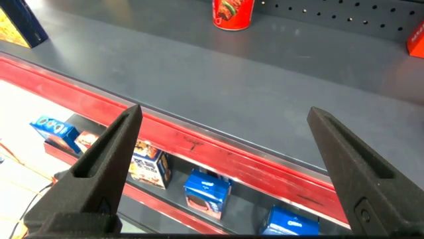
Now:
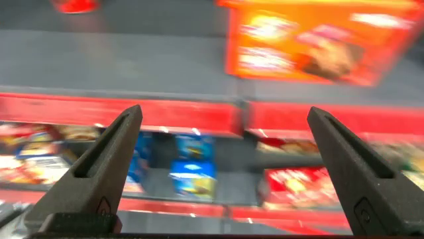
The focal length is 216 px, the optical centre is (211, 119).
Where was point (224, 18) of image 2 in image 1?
[389, 68]
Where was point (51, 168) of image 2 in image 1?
[144, 167]
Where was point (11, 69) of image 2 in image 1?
[169, 87]
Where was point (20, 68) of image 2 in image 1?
[178, 88]
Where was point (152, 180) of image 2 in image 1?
[231, 204]
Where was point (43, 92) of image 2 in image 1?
[202, 123]
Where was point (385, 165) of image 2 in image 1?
on the gripper
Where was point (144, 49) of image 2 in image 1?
[303, 93]
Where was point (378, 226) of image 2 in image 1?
on the gripper
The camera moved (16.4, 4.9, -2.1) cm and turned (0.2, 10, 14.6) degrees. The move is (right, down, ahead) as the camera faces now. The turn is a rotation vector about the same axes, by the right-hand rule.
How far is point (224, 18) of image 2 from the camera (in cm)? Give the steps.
In image 1: (389, 68)
Lens distortion: small
Corrected for the turn = (389, 68) rotated by (-0.2, -10, -14.6) degrees = (318, 40)
Parallax in x = 318 - 224 = 94 px
Pixels from centre = 318 - 211 = 107 px
Depth = (focal length × move right - pixels from centre × move ahead) / parallax = (216 × 16.4 - 107 × (-2.1)) / 94 = (3542.4 - (-224.7)) / 94 = 3767.1 / 94 = 40.1 cm
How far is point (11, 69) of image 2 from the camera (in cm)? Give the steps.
In image 1: (169, 87)
Lens distortion: small
Corrected for the turn = (169, 87) rotated by (-0.2, -10, -14.6) degrees = (121, 103)
Parallax in x = 121 - 11 = 110 px
Pixels from centre = 121 - 211 = -90 px
Depth = (focal length × move right - pixels from centre × move ahead) / parallax = (216 × 16.4 - (-90) × (-2.1)) / 110 = (3542.4 - 189) / 110 = 3353.4 / 110 = 30.5 cm
